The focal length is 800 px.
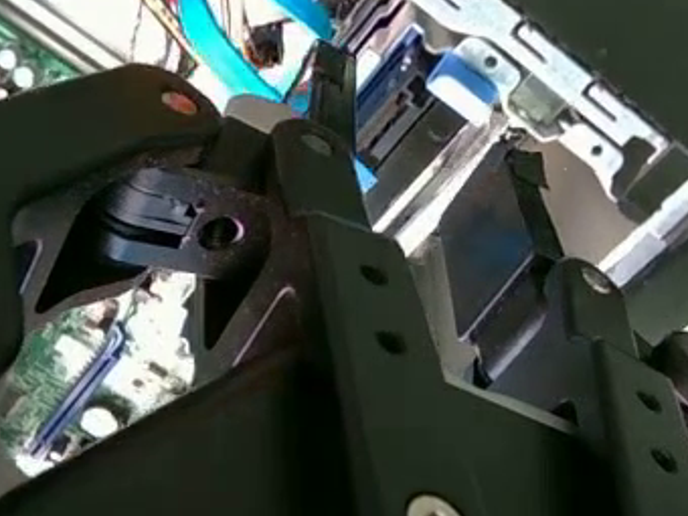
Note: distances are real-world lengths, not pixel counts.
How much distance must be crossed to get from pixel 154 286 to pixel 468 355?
0.290 meters

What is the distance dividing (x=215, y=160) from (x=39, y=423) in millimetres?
385

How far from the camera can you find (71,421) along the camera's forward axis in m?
0.445

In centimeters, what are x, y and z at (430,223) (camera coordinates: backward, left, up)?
(-21.7, -2.3, 1.0)

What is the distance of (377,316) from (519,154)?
0.080 metres

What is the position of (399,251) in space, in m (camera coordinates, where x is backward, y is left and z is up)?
(-0.096, -0.007, 0.001)

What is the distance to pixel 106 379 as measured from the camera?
16.95 inches

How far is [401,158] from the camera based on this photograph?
0.208 metres

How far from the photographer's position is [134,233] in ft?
0.341

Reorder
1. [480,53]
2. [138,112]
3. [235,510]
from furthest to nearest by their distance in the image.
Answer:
[480,53] > [138,112] > [235,510]

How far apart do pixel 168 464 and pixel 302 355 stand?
0.82 inches

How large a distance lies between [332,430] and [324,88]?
8.1 cm

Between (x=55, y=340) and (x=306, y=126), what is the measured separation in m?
0.338

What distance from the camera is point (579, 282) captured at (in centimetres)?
12.0

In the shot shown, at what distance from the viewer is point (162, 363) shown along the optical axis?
0.423m

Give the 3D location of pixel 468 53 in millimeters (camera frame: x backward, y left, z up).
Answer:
(-188, -30, 49)

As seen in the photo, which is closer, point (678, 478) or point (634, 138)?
point (678, 478)

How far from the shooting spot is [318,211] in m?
0.101

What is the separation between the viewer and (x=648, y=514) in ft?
0.255

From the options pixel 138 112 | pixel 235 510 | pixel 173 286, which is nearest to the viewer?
pixel 235 510

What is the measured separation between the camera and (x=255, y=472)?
7.0 cm

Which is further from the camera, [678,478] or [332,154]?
[332,154]

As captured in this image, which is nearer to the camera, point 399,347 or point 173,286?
point 399,347
